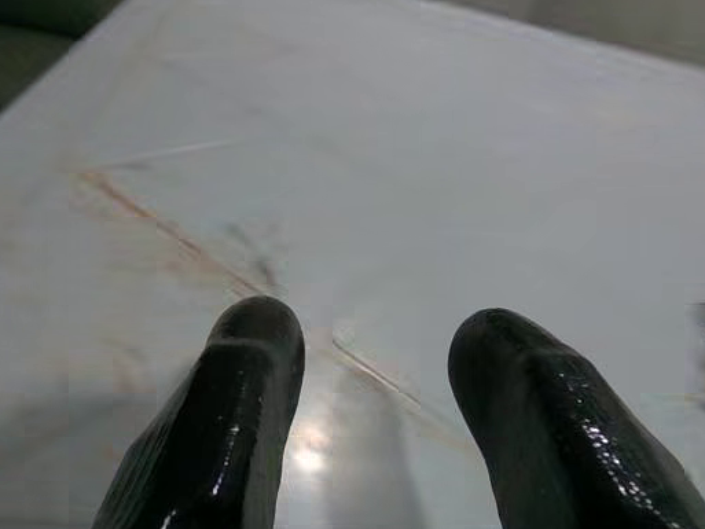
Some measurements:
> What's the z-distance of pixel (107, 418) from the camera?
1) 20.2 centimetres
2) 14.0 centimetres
2
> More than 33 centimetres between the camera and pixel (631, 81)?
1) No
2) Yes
2
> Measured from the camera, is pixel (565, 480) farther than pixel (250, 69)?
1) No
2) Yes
1
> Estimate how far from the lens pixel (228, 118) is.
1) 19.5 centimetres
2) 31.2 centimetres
2
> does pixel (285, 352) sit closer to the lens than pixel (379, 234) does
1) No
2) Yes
2
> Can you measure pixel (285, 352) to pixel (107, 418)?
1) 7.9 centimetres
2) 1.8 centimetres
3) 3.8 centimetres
1
